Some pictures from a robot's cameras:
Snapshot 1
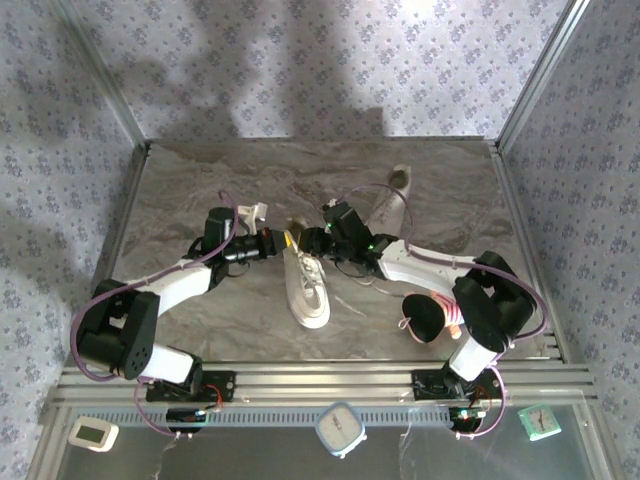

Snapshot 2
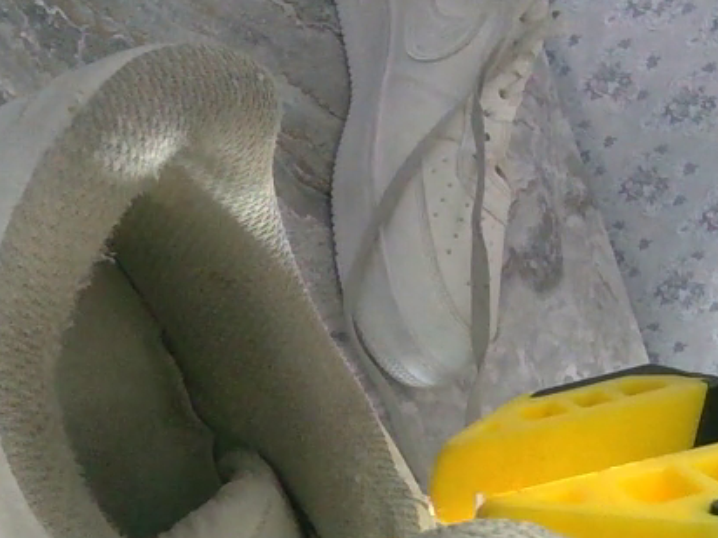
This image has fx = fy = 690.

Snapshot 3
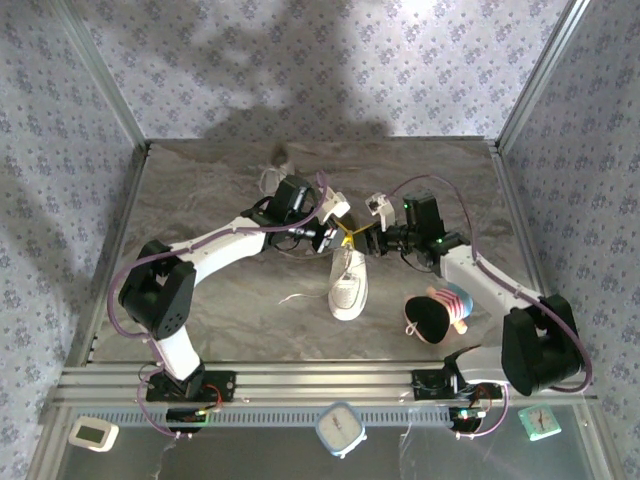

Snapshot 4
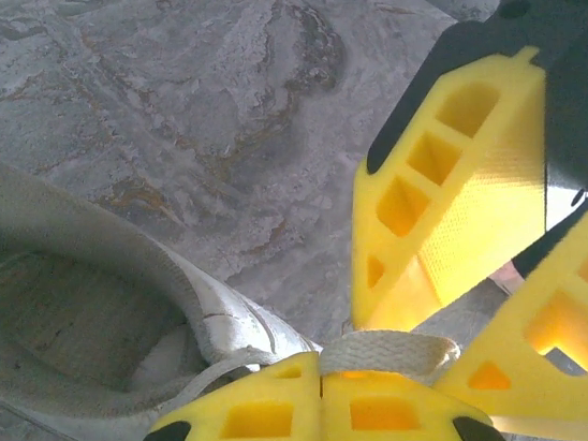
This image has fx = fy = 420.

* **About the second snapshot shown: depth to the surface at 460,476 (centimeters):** 14
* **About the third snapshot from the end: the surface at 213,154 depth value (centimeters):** 12
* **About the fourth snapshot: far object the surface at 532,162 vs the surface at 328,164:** surface at 328,164
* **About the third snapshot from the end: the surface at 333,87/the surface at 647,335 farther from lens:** surface at 647,335
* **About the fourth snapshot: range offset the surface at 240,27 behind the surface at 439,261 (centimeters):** 27
